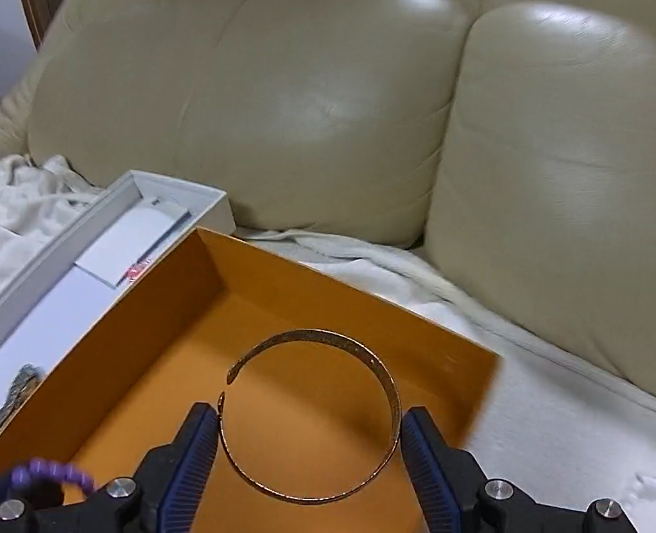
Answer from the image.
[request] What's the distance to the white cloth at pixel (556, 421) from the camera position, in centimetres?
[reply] It's about 21.0 cm away.
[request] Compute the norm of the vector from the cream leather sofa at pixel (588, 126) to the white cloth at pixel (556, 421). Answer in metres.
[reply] It's about 0.199 m.
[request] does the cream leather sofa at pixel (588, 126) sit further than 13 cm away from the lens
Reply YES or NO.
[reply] YES
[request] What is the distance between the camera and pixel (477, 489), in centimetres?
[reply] Maybe 7.1 cm.
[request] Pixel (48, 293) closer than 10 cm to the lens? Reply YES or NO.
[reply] NO
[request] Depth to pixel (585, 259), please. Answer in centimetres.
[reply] Roughly 22.4 cm.
